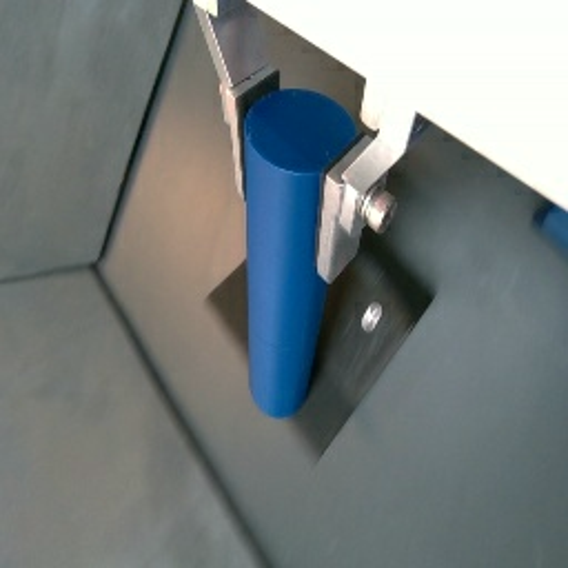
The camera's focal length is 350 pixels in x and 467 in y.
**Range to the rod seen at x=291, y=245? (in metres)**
0.132 metres

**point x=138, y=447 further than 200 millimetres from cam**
yes

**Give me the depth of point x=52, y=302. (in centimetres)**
38.1 centimetres

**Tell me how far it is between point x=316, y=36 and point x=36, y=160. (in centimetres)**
35.7 centimetres

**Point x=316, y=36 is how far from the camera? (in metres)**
0.082 metres

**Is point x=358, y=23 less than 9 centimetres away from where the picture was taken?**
yes

